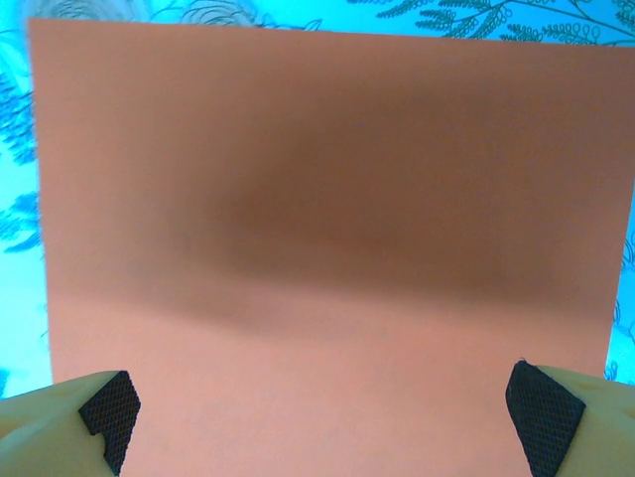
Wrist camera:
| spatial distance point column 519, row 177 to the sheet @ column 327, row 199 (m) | 0.064 |
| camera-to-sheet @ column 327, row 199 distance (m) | 0.128 |
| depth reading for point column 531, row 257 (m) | 0.132 |
